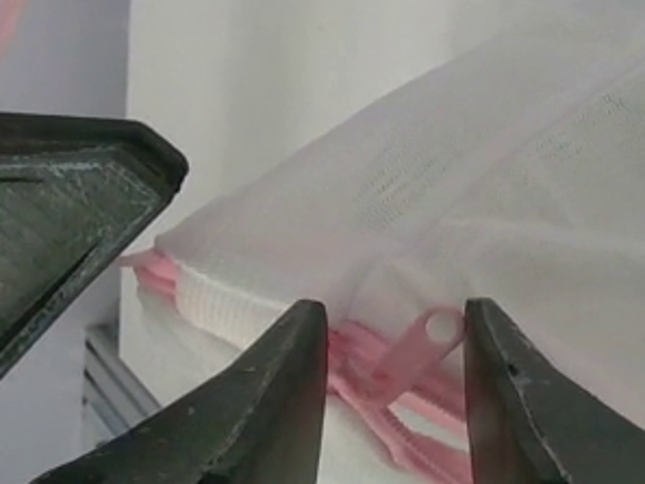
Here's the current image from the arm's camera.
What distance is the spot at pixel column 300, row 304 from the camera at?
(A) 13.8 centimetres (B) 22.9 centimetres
A
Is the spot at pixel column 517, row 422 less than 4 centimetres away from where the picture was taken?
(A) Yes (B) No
B
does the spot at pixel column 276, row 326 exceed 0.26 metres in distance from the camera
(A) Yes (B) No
B
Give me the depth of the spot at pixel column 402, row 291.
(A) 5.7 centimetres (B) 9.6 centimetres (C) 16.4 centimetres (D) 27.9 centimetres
C
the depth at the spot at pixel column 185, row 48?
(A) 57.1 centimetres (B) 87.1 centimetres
A
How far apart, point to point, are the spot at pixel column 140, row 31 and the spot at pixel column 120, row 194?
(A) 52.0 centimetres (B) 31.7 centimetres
A
